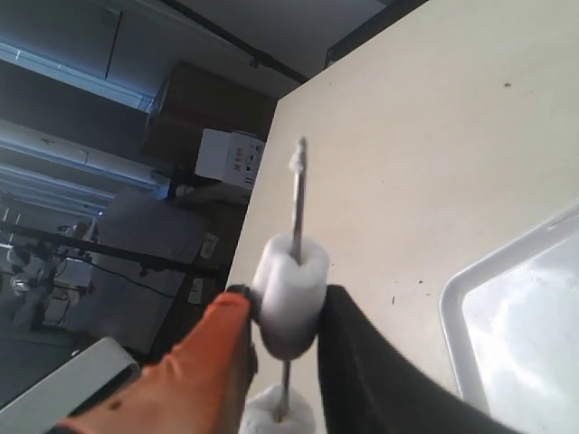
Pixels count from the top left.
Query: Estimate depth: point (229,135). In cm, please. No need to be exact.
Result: 182
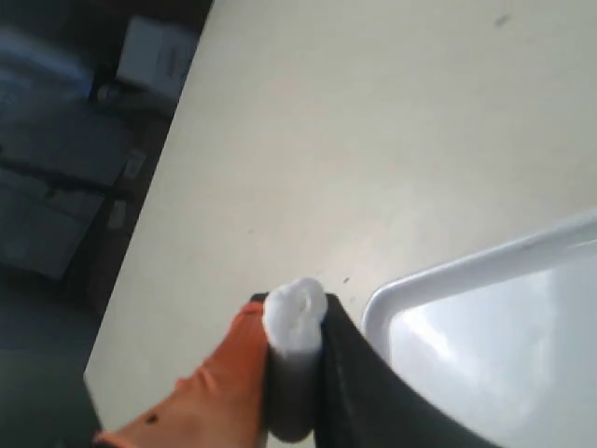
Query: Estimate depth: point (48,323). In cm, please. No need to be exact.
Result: 160
